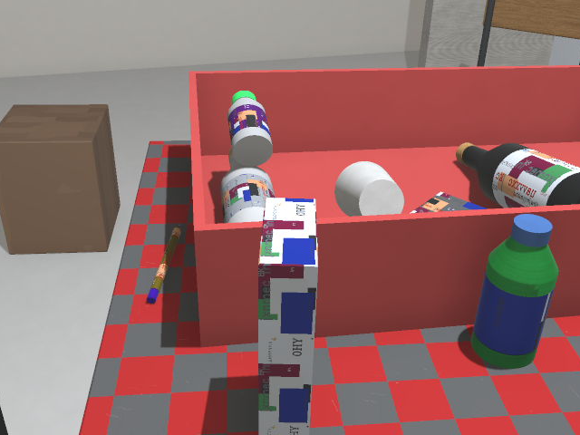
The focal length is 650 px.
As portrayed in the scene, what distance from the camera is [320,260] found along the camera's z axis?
54.8 cm

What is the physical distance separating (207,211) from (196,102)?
0.13 metres

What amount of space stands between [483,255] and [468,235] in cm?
2.8

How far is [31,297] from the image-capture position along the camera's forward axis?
6.749 feet

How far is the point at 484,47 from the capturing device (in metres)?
2.58

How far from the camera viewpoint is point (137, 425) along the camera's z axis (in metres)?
0.50

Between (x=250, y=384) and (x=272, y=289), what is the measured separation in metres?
0.17

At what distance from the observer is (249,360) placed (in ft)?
1.85

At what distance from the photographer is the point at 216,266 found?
1.758ft

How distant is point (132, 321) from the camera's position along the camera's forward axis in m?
0.60

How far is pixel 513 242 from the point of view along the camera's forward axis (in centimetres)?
52.4

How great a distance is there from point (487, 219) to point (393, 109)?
0.40 metres

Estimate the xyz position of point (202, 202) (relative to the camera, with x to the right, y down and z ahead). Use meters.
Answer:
(-0.074, -0.013, 0.556)

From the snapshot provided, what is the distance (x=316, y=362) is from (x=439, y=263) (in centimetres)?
13.7

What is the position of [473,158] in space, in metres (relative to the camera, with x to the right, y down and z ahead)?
(0.240, -0.078, 0.851)

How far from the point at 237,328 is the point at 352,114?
43.6cm

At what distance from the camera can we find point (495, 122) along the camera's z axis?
3.114ft

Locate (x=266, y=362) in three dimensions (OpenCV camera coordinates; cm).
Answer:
(-1.5, 9.5, 43.0)
